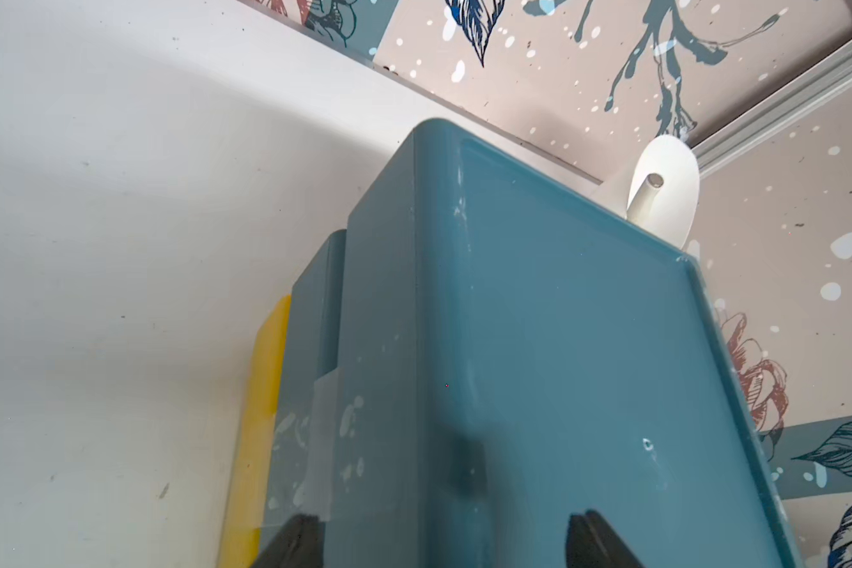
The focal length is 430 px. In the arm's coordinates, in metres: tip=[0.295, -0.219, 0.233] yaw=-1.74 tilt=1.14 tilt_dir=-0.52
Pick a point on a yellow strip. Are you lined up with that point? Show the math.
Yellow strip: pixel (234, 550)
Spot straight below the gripper: (436, 529)
Error right in the image ≈ -0.001 m
Error up in the image ≈ 0.000 m
Image right, in the arm's axes = (cos(yaw), sin(yaw)) = (cos(-1.74), sin(-1.74)) = (-0.168, -0.986)
Image up, in the arm's axes = (-sin(yaw), cos(yaw)) = (0.986, -0.168)
Move = error right · image right + error up · image up = -0.001 · (-0.168, -0.986) + 0.000 · (0.986, -0.168) = (0.000, 0.001) m
Target = tip + move = (0.295, -0.219) + (0.000, 0.001) = (0.295, -0.218) m
Length of the move = √(0.000² + 0.001²) = 0.001 m
Lined up (within 0.02 m)? 0.001 < 0.02, so yes
